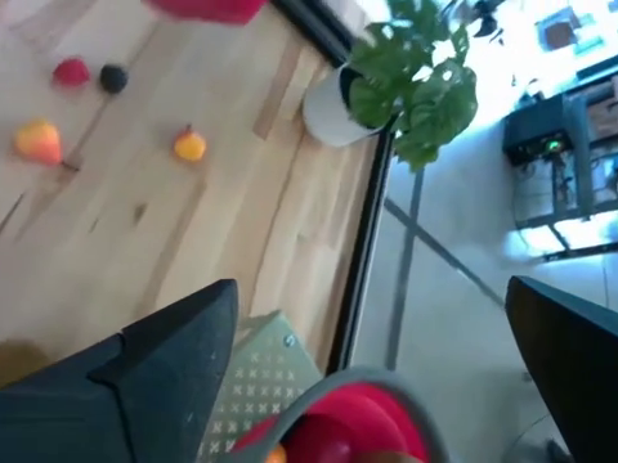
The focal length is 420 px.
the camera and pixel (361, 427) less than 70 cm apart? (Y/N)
Y
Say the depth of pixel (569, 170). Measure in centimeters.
roughly 314.1 cm
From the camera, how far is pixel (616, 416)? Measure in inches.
roughly 2.7 in
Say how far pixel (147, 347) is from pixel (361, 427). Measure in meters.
roughly 0.260 m
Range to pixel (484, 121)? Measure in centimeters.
roughly 316.4 cm
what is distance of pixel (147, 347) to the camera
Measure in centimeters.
roughly 7.1 cm
